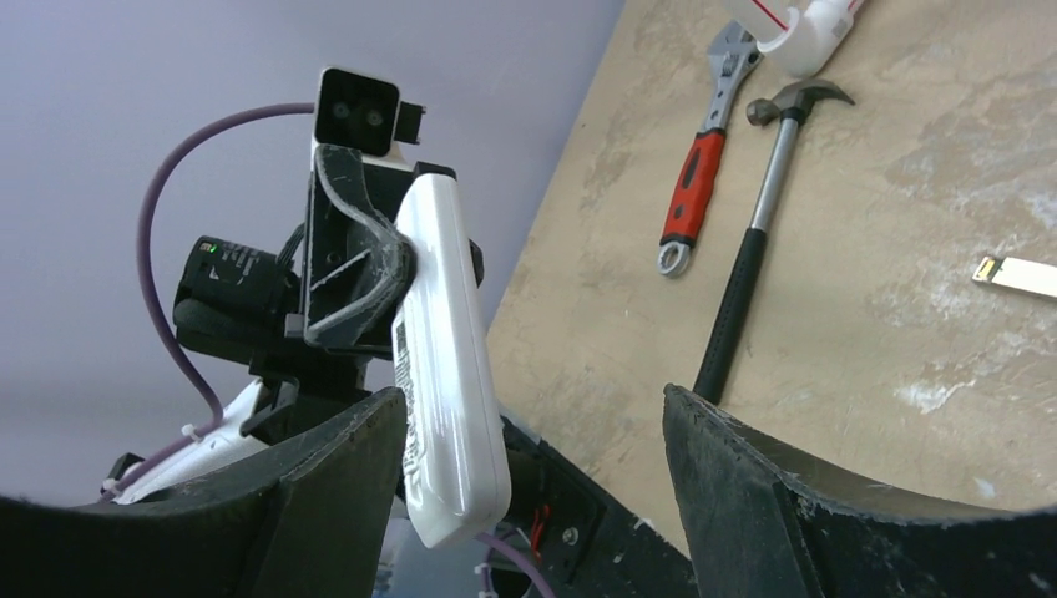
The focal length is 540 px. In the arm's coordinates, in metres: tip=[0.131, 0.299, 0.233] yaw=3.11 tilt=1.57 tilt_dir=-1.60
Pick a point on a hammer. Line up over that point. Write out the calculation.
Hammer: pixel (790, 106)
Going straight down, the gripper lands at: (942, 549)
Gap right in the image ≈ 0.053 m, ignoring height (the point only appears left of the landing spot because of the viewpoint)
Gap up in the image ≈ 0.286 m
Image right, in the arm's axes = (cos(yaw), sin(yaw)) = (cos(3.11), sin(3.11)) = (-1.000, 0.032)
Image up, in the arm's axes = (-sin(yaw), cos(yaw)) = (-0.032, -1.000)
Move = gap right × image right + gap up × image up = 0.053 × (-1.000, 0.032) + 0.286 × (-0.032, -1.000) = (-0.062, -0.284) m
Target = tip + move = (0.131, 0.299) + (-0.062, -0.284) = (0.069, 0.015) m
Distance to move = √((-0.062)² + (-0.284)²) = 0.291 m
Lined up before moving (within 0.02 m)? 0.291 ≥ 0.02, so no
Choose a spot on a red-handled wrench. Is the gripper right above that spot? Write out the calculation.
Red-handled wrench: pixel (732, 50)
Going straight down, the gripper lands at: (942, 549)
Gap right in the image ≈ 0.040 m, ignoring height (the point only appears left of the landing spot because of the viewpoint)
Gap up in the image ≈ 0.409 m
Image right, in the arm's axes = (cos(yaw), sin(yaw)) = (cos(3.11), sin(3.11)) = (-1.000, 0.032)
Image up, in the arm's axes = (-sin(yaw), cos(yaw)) = (-0.032, -1.000)
Move = gap right × image right + gap up × image up = 0.040 × (-1.000, 0.032) + 0.409 × (-0.032, -1.000) = (-0.053, -0.408) m
Target = tip + move = (0.131, 0.299) + (-0.053, -0.408) = (0.078, -0.109) m
Distance to move = √((-0.053)² + (-0.408)²) = 0.411 m
Lined up (within 0.02 m)? 0.411 ≥ 0.02, so no
